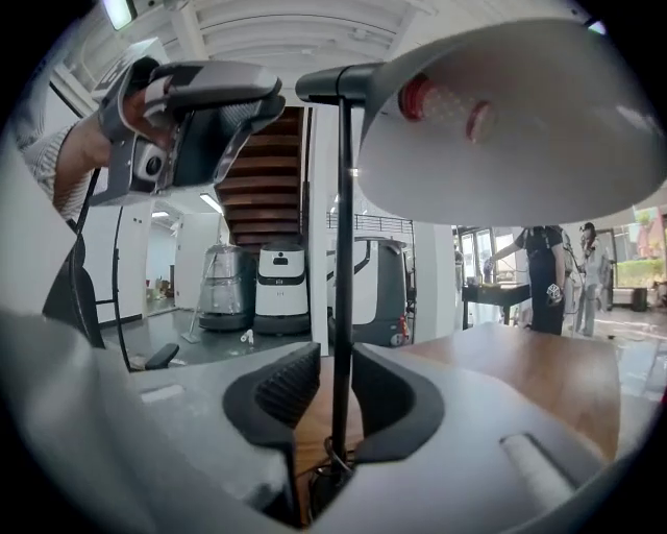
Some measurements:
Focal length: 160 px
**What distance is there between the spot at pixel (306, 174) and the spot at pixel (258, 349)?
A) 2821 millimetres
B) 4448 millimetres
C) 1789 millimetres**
A

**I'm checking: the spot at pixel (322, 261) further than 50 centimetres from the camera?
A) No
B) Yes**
B

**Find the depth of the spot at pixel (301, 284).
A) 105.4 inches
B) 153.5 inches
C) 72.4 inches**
C

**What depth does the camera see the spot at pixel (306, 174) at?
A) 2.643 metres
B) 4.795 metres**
A

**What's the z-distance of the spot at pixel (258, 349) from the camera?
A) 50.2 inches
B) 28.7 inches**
A

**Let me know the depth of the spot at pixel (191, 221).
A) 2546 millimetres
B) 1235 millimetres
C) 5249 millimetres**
A

